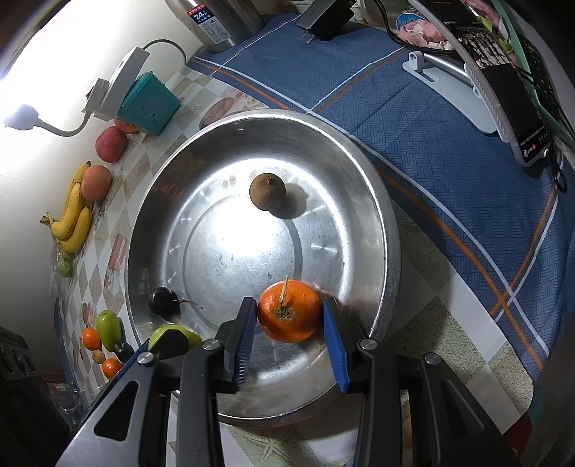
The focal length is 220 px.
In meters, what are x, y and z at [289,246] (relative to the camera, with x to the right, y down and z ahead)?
(0.002, 0.000, 0.152)

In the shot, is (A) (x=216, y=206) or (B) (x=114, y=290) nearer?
(A) (x=216, y=206)

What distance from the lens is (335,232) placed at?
0.460ft

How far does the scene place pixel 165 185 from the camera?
188 millimetres

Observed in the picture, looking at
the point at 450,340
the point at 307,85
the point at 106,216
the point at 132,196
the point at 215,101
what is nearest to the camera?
the point at 450,340

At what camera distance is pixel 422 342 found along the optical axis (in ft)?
0.350

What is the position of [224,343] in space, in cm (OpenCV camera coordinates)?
(-2.6, 4.0, 8.2)

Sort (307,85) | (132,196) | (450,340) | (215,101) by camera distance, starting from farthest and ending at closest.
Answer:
1. (132,196)
2. (215,101)
3. (307,85)
4. (450,340)

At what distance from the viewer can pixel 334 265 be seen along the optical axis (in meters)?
0.138

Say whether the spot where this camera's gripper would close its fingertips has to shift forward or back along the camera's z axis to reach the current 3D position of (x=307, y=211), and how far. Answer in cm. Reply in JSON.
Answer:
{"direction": "forward", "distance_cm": 2.2}

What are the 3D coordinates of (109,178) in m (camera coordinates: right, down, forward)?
(-0.337, -0.131, 0.306)

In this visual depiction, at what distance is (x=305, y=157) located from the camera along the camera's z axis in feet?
0.483

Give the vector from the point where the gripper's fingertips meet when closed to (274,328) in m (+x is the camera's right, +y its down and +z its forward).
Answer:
(-0.008, 0.008, -0.015)

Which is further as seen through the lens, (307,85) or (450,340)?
(307,85)

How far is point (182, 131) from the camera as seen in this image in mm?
238

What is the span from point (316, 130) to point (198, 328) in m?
0.179

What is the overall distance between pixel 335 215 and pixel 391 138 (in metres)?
0.078

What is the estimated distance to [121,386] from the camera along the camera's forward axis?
0.155 feet

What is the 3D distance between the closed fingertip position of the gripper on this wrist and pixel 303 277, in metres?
0.025

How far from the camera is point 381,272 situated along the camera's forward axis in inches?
3.88

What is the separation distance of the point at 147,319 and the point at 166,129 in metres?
0.264

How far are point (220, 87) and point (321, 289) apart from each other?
0.281 meters

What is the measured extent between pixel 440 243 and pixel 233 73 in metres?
0.316

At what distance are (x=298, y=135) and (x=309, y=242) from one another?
0.245ft

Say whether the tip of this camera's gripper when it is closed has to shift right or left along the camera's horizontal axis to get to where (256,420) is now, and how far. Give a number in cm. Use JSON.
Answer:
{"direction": "left", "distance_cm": 1.9}

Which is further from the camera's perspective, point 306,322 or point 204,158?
point 204,158

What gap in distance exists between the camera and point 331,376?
104 mm
